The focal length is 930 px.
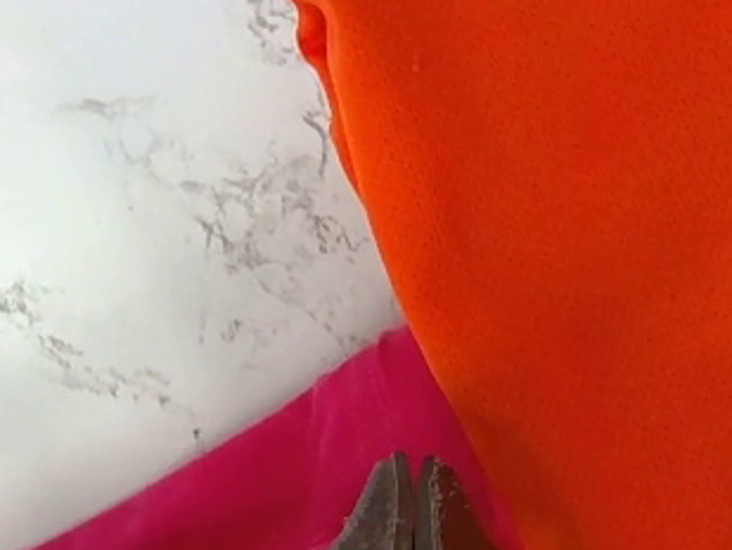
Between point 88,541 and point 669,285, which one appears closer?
point 669,285

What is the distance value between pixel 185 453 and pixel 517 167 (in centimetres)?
12.0

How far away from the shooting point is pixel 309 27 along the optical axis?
175 millimetres

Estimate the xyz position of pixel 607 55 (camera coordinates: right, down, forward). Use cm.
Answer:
(4.0, -3.6, 15.3)

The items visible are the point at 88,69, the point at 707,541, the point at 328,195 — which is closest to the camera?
the point at 707,541

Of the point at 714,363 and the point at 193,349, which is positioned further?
the point at 193,349

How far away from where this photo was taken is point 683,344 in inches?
5.83

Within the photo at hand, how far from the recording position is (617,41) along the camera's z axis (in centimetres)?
15.2

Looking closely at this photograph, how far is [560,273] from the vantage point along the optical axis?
0.155m

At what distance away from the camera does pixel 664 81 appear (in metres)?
0.150

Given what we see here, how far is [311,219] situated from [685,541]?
4.42 inches

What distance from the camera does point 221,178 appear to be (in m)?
0.226

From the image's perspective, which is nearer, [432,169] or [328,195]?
[432,169]

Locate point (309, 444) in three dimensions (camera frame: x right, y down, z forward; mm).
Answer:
(-13, 40, 217)

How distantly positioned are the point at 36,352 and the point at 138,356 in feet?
0.101

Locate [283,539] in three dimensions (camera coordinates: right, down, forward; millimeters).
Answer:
(-20, 63, 218)

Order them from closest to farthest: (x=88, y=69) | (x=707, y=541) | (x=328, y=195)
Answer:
1. (x=707, y=541)
2. (x=328, y=195)
3. (x=88, y=69)

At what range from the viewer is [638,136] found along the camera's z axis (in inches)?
5.96

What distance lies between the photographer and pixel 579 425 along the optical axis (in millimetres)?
153

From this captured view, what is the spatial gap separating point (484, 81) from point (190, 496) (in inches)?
5.03

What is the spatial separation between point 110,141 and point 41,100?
0.023 m

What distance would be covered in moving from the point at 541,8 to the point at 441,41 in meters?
0.017

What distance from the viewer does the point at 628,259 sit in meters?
0.152
